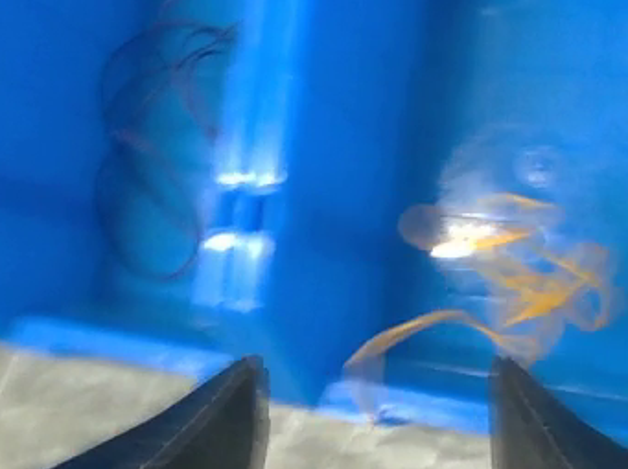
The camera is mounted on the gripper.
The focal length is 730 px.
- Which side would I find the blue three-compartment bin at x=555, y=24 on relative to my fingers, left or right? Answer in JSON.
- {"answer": "right"}
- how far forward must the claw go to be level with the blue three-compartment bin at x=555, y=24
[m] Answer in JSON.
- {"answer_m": 0.204}
